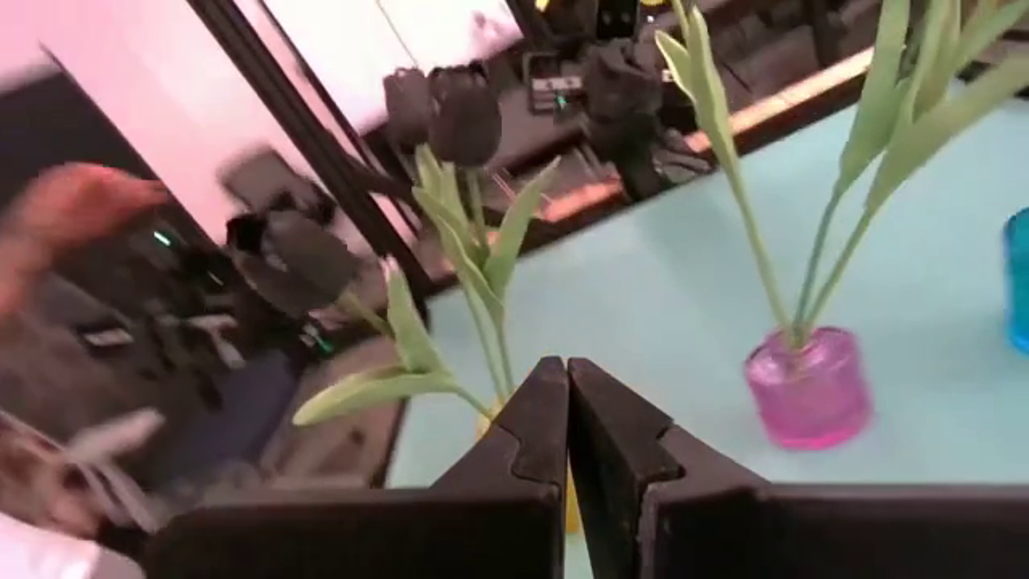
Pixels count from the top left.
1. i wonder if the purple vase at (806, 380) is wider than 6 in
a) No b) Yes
a) No
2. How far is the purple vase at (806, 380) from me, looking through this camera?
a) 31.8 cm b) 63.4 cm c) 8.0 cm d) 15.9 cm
a) 31.8 cm
